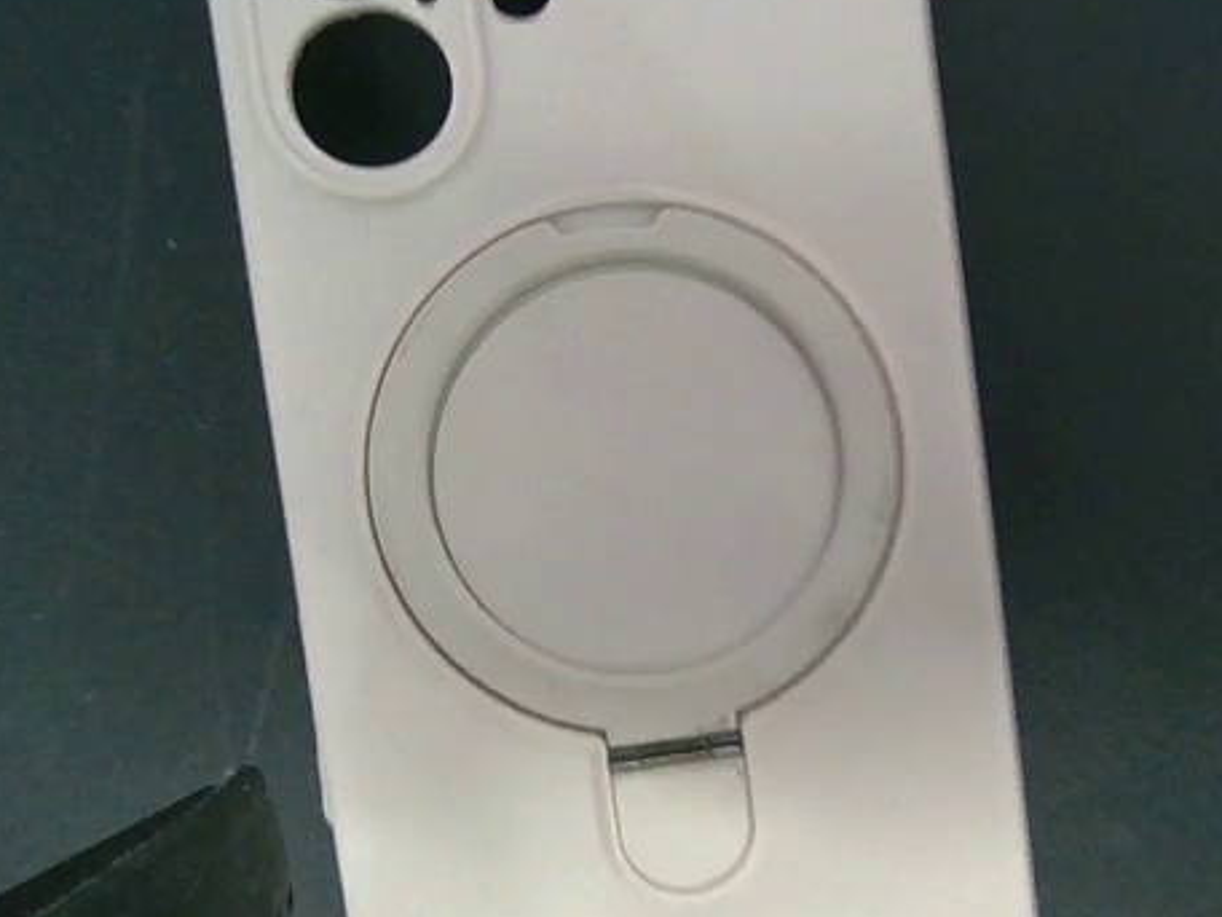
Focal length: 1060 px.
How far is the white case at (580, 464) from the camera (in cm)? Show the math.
True size ≈ 7.7 cm
Opposite edges: (284, 500), (976, 417)
Apparent size = √((976 - 284)² + (500 - 417)²) = 697 px
Depth = focal length · true size / apparent size = 1060 · 7.7 / 697 = 11.7 cm
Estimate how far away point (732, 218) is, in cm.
11.6
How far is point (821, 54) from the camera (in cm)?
11.7
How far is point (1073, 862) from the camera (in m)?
0.131
